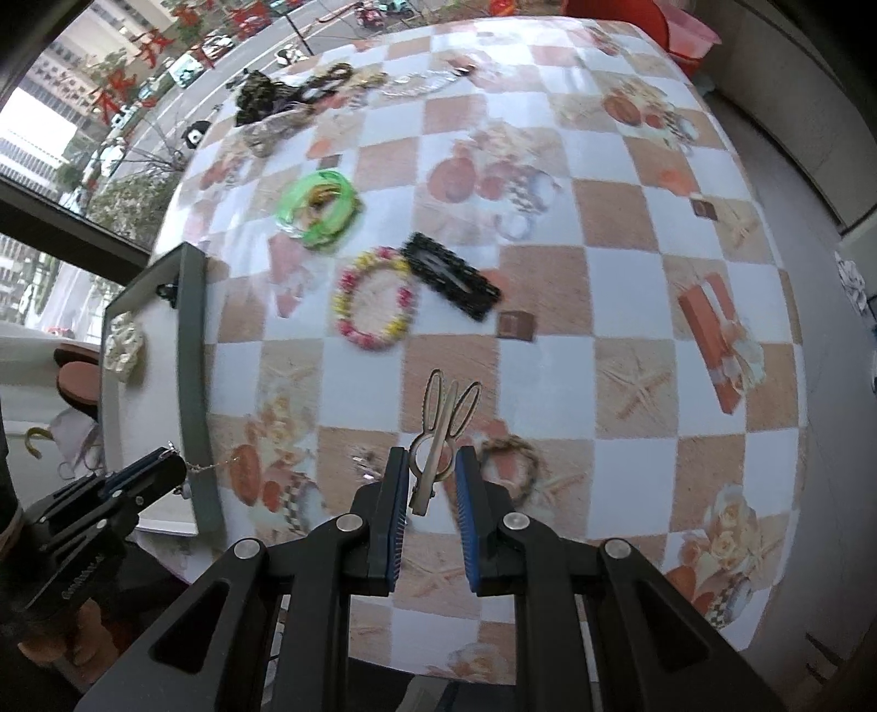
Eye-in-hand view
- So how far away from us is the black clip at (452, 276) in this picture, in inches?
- 8.9 inches
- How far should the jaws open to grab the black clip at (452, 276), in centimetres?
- 3.0 centimetres
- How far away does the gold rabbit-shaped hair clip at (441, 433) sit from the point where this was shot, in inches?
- 5.1 inches
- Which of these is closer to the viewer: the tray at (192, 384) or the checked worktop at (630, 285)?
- The checked worktop
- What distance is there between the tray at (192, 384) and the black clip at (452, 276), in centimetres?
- 25.1 centimetres
